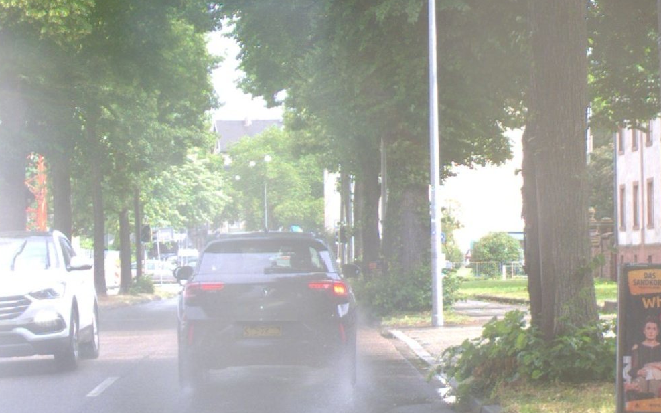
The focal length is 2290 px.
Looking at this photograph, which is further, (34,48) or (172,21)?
(172,21)

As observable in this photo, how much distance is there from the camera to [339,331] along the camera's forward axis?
2164cm

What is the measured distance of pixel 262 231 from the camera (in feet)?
71.1

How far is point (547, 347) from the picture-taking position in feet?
62.4

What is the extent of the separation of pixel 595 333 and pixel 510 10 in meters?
24.3

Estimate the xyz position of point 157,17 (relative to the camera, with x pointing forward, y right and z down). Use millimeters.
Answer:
(57280, -4314, -4687)

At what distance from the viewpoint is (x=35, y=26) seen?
4678 centimetres

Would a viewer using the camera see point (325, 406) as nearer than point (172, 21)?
Yes

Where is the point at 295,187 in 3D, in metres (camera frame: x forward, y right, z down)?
(21.60, -0.33, -0.18)

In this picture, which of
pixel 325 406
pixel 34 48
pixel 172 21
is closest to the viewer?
pixel 325 406

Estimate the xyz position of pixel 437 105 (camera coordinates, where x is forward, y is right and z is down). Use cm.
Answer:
(4341, 203, -190)

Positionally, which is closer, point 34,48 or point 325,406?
point 325,406

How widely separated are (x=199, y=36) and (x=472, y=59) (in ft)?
69.8

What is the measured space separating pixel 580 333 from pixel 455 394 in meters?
2.09

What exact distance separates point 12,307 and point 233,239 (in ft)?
18.4

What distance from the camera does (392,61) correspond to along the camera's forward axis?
144 ft

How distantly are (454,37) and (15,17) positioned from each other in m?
8.29

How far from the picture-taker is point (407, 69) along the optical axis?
44.0 meters

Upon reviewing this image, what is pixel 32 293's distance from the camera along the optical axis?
26.5 meters

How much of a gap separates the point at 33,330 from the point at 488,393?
8.51 metres

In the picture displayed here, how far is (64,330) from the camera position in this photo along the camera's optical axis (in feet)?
86.7

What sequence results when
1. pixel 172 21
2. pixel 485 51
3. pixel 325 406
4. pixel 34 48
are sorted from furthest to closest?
pixel 172 21 > pixel 34 48 > pixel 485 51 > pixel 325 406

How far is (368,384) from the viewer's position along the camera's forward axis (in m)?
21.5
